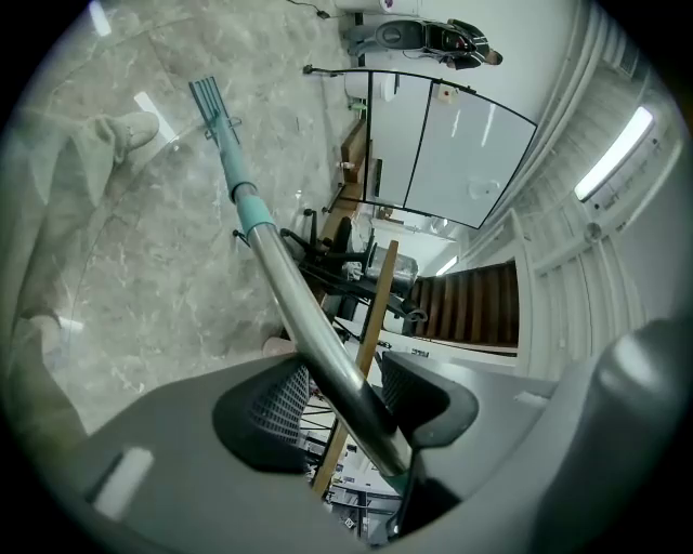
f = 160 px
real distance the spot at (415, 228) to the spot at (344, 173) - 2.28 m
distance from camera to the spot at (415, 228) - 3.55 m
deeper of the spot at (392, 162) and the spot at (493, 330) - the spot at (392, 162)
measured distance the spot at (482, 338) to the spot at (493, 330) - 0.20 m
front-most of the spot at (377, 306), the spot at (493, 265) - the spot at (377, 306)
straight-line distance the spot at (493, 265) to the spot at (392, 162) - 2.47 m
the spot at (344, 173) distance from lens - 1.97 m
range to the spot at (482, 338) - 1.98 m
